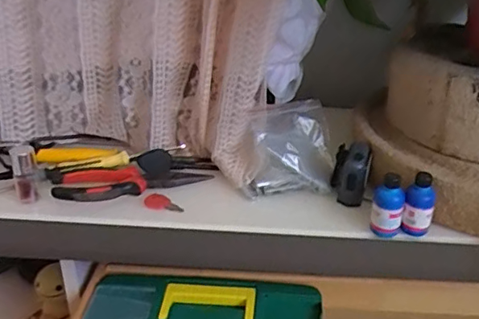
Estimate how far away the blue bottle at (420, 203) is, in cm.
48.8
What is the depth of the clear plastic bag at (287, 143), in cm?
56.6
